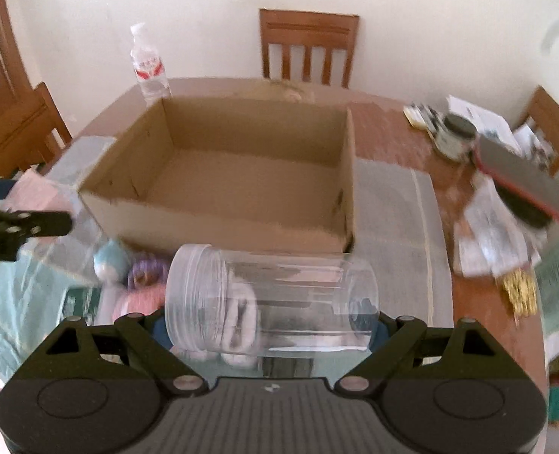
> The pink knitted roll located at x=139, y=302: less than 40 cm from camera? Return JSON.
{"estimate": true}
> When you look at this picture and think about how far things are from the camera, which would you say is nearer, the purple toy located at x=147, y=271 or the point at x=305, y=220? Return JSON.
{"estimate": "purple toy located at x=147, y=271"}
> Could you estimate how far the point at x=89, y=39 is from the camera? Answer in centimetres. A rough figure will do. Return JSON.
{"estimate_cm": 101}
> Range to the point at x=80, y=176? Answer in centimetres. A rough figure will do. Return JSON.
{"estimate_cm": 42}
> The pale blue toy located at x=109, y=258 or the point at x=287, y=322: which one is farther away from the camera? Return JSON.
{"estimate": "pale blue toy located at x=109, y=258"}
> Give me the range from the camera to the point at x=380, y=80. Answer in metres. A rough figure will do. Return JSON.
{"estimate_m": 1.04}
